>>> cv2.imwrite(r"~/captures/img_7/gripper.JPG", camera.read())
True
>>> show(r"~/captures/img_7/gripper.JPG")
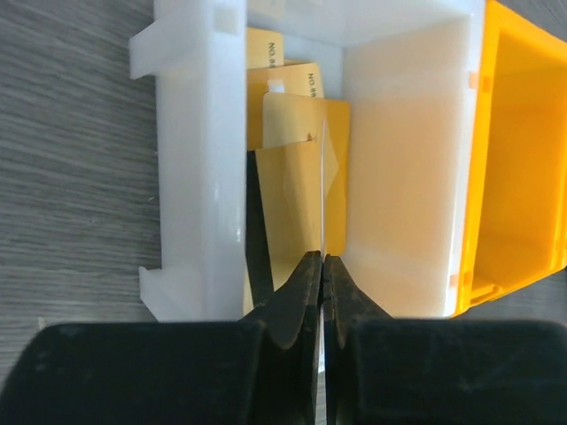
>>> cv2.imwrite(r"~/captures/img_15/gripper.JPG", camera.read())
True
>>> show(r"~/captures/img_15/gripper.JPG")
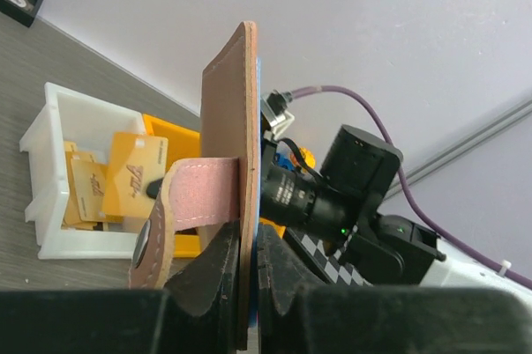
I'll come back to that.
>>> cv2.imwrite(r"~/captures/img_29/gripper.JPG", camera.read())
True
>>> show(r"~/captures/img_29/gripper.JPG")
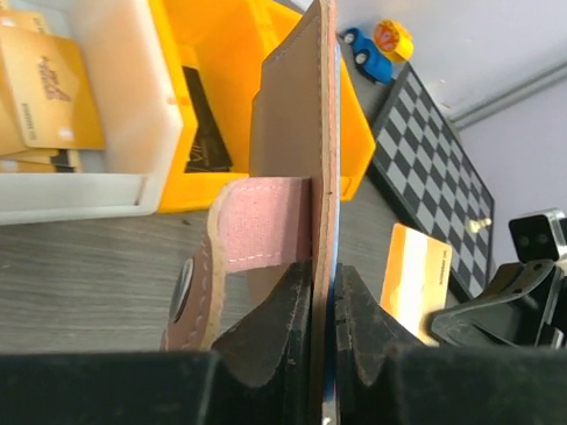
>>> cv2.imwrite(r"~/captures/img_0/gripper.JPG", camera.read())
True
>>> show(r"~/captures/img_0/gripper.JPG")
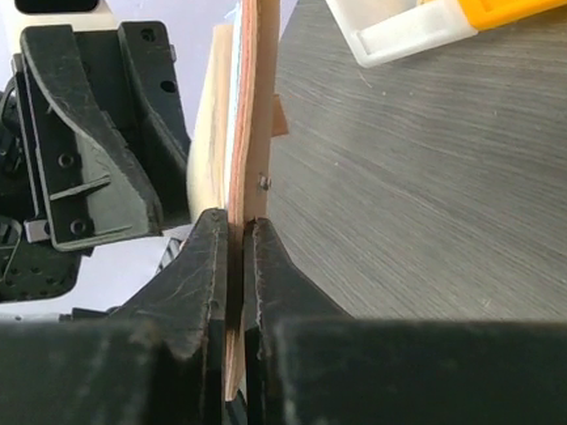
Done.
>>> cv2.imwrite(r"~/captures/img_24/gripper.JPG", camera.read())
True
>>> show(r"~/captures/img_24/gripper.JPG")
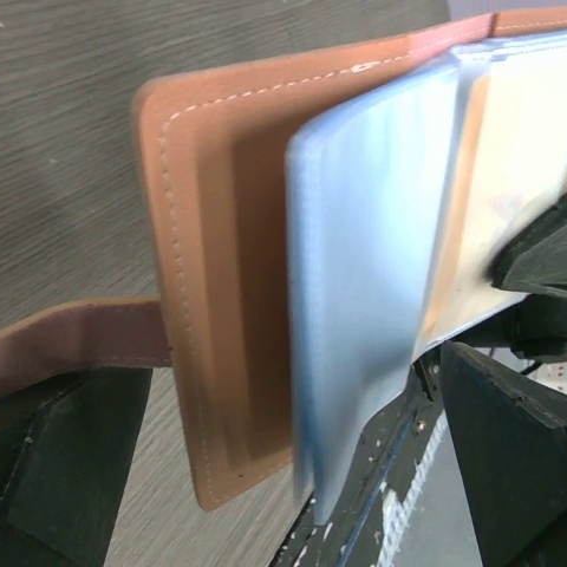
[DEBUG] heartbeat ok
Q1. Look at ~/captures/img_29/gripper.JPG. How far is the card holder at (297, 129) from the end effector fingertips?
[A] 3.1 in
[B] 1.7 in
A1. [B]

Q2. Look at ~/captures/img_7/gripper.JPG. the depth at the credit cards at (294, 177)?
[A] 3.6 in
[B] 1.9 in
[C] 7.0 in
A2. [C]

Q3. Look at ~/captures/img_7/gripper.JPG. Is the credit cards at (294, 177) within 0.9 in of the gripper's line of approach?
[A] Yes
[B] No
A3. [A]

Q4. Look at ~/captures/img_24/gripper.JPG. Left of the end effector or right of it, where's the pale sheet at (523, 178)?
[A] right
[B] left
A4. [A]

